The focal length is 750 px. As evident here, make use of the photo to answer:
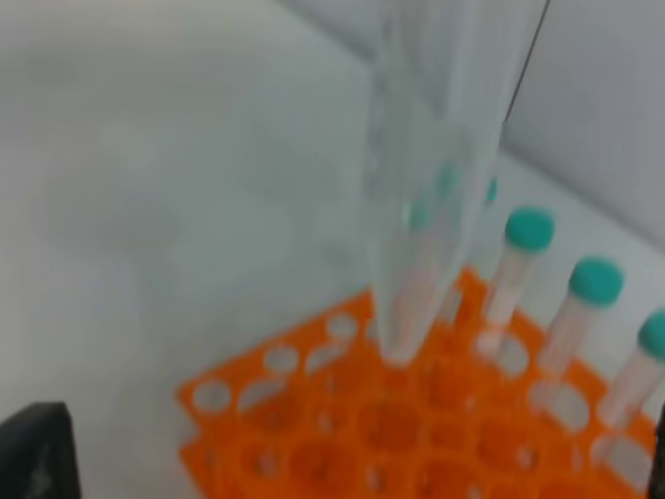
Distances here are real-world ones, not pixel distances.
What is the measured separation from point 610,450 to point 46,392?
0.261m

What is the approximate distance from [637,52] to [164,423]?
35.4 cm

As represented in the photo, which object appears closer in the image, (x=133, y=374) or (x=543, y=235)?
(x=543, y=235)

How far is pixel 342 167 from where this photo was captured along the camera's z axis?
527 mm

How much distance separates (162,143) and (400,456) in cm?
29.8

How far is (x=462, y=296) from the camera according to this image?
1.229 feet

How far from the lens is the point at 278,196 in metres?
0.494

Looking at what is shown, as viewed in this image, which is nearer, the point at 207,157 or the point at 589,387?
the point at 589,387

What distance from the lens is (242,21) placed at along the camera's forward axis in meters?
0.656

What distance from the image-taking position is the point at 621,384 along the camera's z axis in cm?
30.8

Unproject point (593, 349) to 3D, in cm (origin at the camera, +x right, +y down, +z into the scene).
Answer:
(15.2, 5.8, 43.6)

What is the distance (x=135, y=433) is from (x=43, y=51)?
1.132 feet

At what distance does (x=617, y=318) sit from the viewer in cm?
45.7

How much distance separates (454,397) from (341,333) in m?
0.061

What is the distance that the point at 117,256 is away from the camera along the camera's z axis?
1.420 feet

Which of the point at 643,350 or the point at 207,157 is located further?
the point at 207,157

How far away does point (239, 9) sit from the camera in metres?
0.669

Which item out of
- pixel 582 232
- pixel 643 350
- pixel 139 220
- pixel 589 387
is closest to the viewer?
pixel 643 350

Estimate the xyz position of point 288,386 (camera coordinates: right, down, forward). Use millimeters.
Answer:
(-20, 61, 330)

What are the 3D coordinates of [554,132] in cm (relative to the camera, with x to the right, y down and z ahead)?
(15.9, -8.4, 53.6)

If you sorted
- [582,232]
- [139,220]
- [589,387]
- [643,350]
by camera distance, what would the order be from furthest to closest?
[582,232]
[139,220]
[589,387]
[643,350]

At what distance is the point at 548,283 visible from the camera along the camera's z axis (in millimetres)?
471

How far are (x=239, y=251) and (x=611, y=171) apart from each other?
0.259 meters
